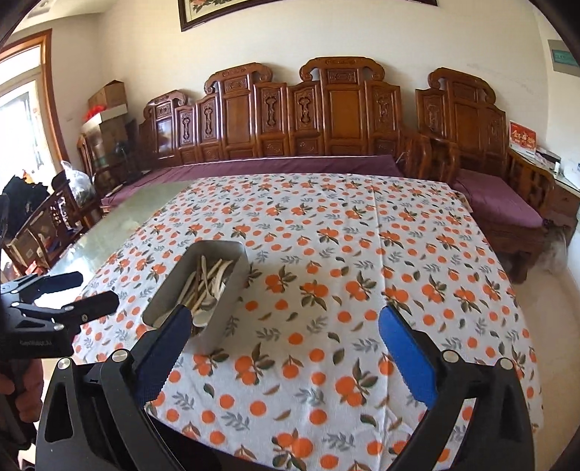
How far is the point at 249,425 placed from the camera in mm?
201

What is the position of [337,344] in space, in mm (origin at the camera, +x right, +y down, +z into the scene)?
(66, 150, 289)

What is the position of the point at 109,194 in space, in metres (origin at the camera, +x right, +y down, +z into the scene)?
(-1.382, -0.335, 1.346)

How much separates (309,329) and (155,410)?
26.1 centimetres

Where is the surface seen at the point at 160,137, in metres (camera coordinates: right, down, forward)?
(-1.103, -0.853, 1.622)

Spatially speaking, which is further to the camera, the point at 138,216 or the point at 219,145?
the point at 219,145

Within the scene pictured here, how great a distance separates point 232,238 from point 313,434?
430 millimetres

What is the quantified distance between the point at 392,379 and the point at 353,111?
1370mm

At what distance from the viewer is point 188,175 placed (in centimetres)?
135.2

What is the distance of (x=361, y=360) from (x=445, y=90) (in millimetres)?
1541

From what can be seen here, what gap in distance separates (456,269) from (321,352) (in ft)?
1.032

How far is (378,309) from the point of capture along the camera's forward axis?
32.6 cm

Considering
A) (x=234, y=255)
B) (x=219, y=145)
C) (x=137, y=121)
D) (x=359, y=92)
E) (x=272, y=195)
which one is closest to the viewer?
(x=234, y=255)

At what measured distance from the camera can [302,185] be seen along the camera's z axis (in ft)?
2.388

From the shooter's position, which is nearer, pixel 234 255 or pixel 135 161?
pixel 234 255

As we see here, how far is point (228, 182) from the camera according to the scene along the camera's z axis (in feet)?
2.707

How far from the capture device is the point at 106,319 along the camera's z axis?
338 mm

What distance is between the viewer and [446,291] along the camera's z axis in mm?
330

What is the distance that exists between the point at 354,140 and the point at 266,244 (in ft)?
3.532

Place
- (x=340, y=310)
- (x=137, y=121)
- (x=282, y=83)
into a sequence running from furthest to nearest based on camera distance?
(x=137, y=121) > (x=282, y=83) > (x=340, y=310)

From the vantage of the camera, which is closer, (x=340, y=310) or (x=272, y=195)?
(x=340, y=310)

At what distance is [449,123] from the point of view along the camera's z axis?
1037 mm

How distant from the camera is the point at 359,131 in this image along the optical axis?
4.078ft
